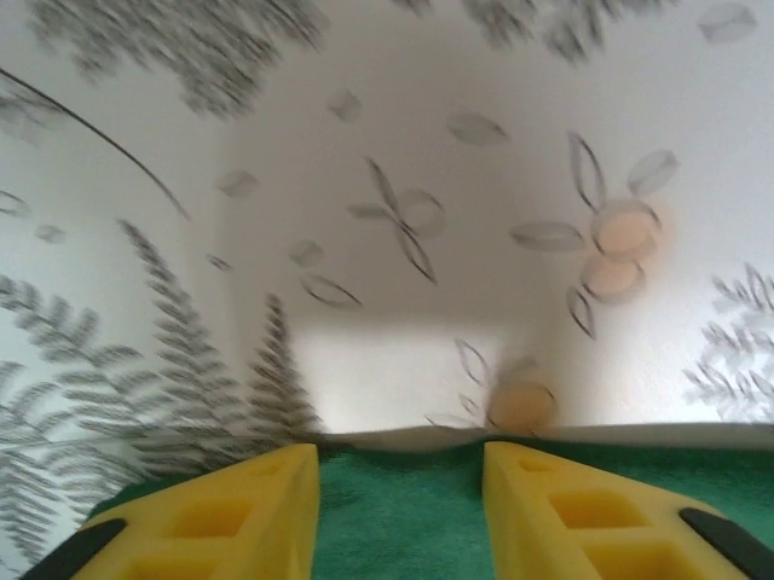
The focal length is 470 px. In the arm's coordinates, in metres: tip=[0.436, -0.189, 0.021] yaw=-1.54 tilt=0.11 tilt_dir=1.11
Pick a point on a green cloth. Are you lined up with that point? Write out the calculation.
Green cloth: at (402, 514)
Spot straight below the gripper: (400, 456)
Offset right in the picture ≈ 0.001 m
Offset up in the picture ≈ -0.013 m
Picture right, in the arm's axes = (cos(yaw), sin(yaw)) = (cos(-1.54), sin(-1.54)) = (0.031, -1.000)
Picture up, in the arm's axes = (-sin(yaw), cos(yaw)) = (1.000, 0.031)
Move = offset right * picture right + offset up * picture up = 0.001 * (0.031, -1.000) + (-0.013) * (1.000, 0.031) = (-0.013, -0.001) m
Goal = tip + move = (0.436, -0.189) + (-0.013, -0.001) = (0.423, -0.190) m
Distance to move = sqrt((-0.013)^2 + (-0.001)^2) = 0.013 m
Lined up (within 0.02 m)? 0.013 < 0.02, so yes
